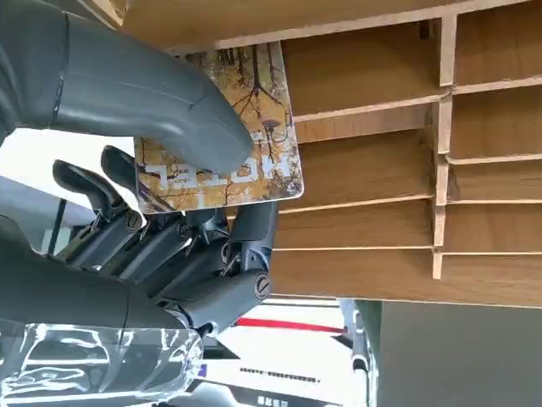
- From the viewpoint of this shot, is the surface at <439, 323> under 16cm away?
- no
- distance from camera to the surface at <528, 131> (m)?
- 0.13m
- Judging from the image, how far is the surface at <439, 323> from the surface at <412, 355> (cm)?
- 3cm
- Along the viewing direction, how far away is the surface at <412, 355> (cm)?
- 30cm
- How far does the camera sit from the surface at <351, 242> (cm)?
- 19cm
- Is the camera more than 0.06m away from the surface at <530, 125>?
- yes
